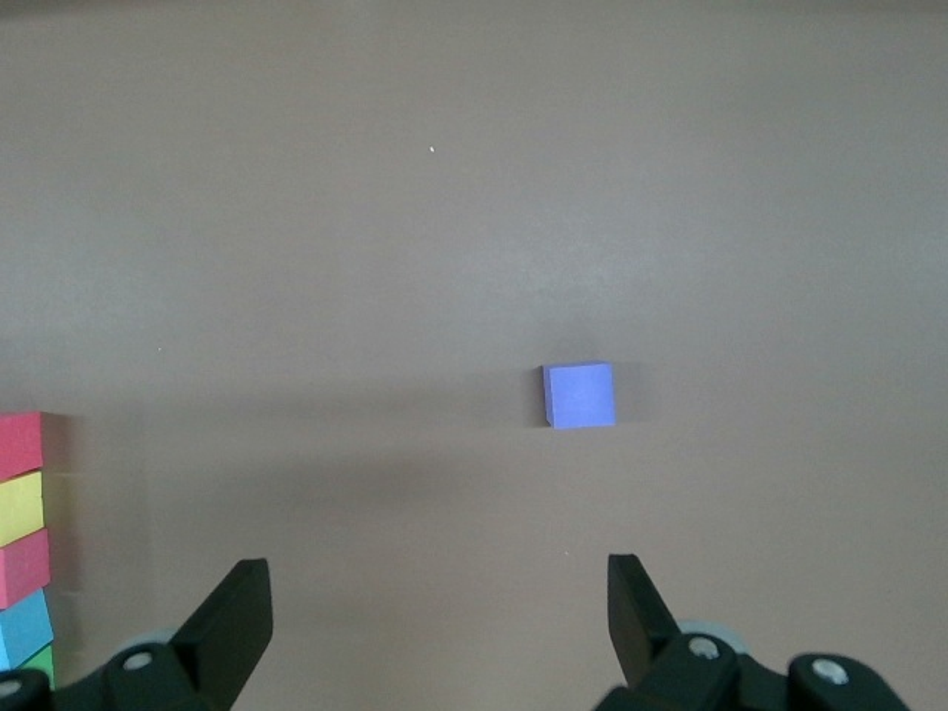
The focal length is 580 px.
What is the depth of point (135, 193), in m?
0.596
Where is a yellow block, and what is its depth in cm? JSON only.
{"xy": [21, 495], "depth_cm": 58.5}
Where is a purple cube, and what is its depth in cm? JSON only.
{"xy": [581, 400], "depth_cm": 55.2}
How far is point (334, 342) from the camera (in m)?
0.606
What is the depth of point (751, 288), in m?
0.607
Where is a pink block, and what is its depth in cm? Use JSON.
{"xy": [21, 443], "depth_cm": 58.6}
